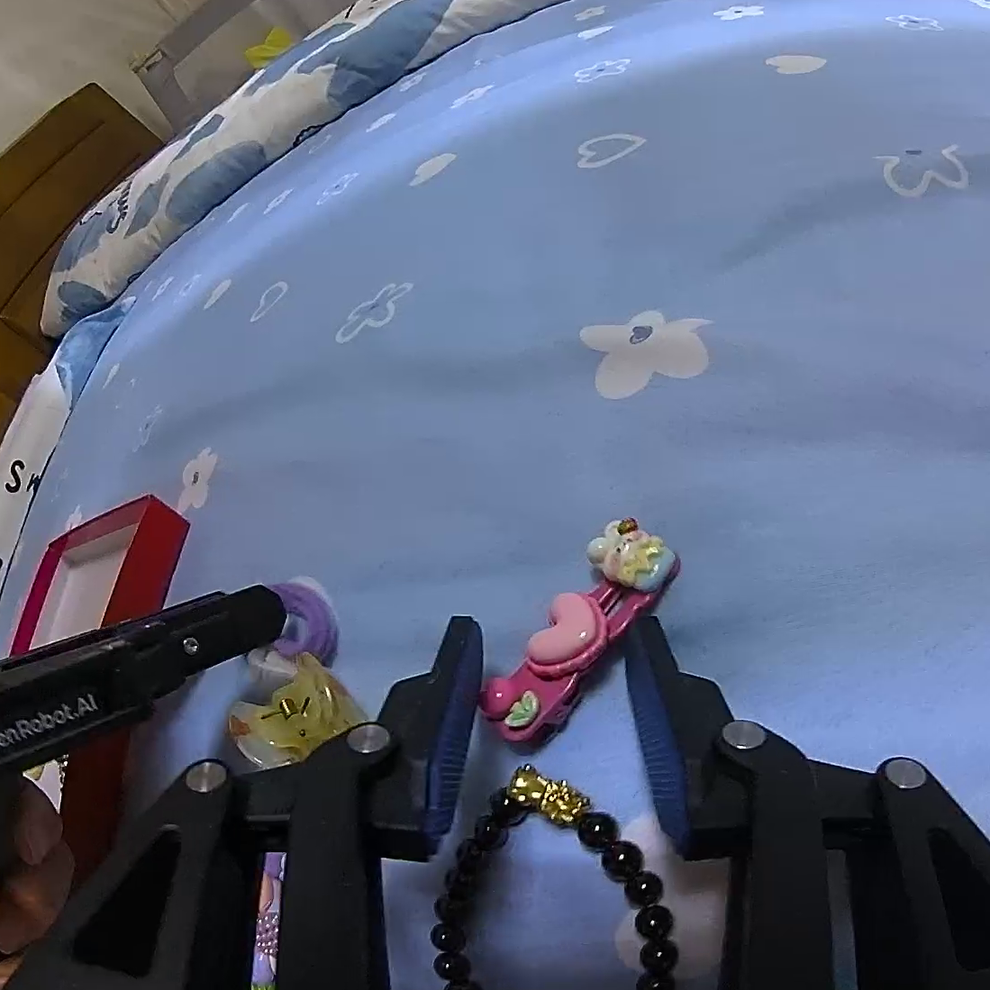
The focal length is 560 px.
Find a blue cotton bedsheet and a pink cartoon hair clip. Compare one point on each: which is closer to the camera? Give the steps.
Blue cotton bedsheet: pixel (855, 268), depth ~ 14.3 cm
Pink cartoon hair clip: pixel (535, 699), depth ~ 11.4 cm
Compare the depths: 11.4 < 14.3
Answer: pink cartoon hair clip
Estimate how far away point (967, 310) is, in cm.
11.9
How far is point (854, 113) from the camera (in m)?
0.18
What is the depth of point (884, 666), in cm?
9.2
